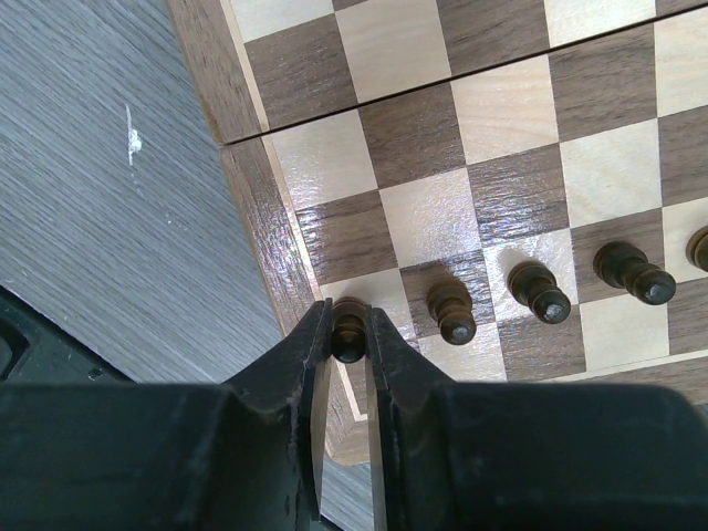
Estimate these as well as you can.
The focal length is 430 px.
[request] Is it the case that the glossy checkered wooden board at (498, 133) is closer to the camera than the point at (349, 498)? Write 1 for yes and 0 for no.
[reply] 1
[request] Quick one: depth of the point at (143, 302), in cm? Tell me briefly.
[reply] Approximately 19.9 centimetres.
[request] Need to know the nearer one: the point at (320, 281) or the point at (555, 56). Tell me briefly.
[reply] The closer one is the point at (555, 56).
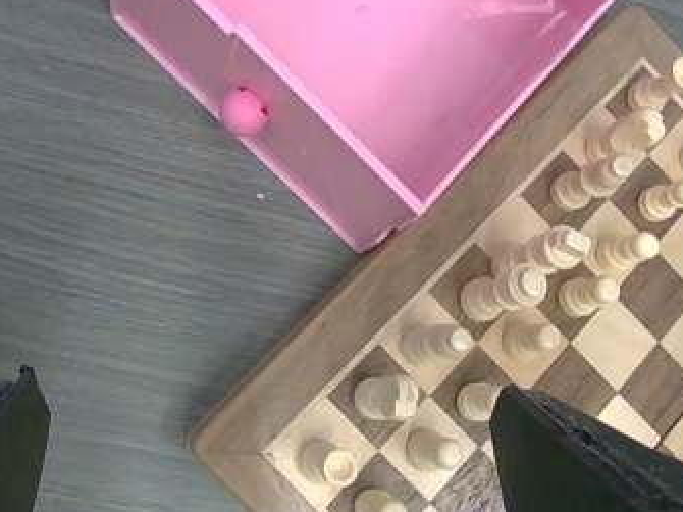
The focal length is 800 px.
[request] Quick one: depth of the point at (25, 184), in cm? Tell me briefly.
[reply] Approximately 31.7 centimetres.
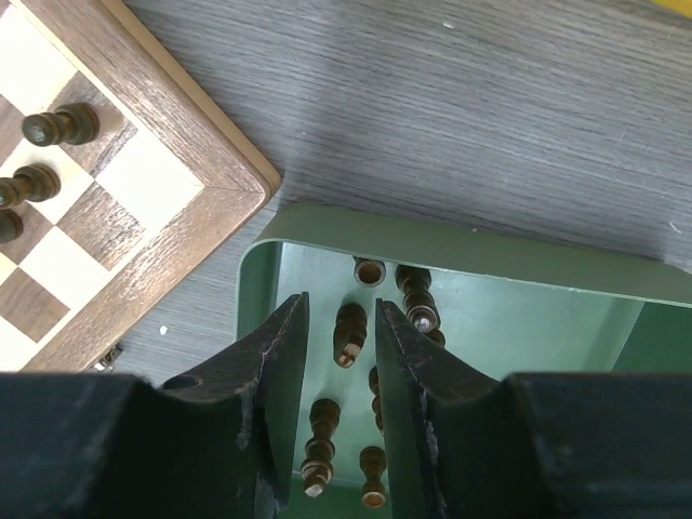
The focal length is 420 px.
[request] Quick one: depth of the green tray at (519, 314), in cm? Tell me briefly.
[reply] Approximately 22.0 centimetres.
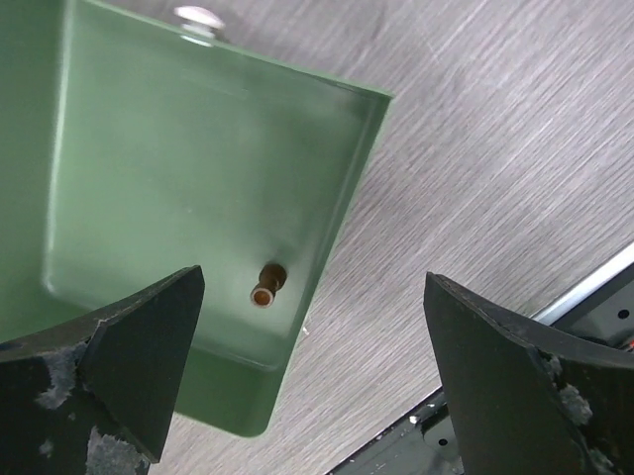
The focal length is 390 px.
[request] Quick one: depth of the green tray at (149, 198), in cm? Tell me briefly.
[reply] Approximately 24.1 centimetres.
